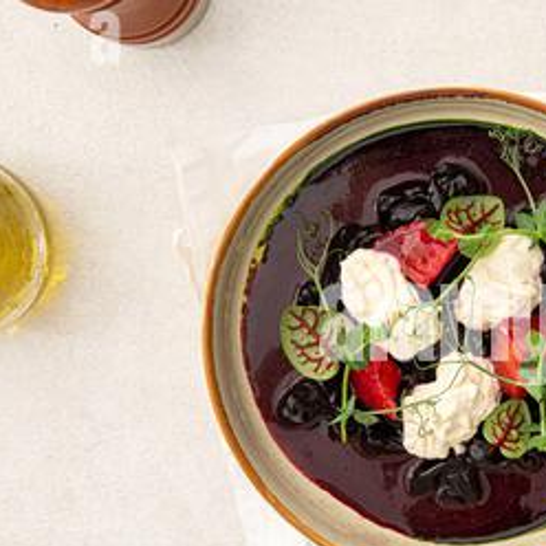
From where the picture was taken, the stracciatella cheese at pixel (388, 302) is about 70.8 cm away.
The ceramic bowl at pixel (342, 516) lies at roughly 72.8 cm from the camera.
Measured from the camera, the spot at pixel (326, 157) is 71.9 cm away.
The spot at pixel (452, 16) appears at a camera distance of 77.4 cm.
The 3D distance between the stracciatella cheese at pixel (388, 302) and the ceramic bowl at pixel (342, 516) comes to 9.7 cm.
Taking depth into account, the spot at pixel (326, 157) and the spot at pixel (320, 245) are 3.8 cm apart.
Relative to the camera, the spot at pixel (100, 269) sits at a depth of 78.9 cm.
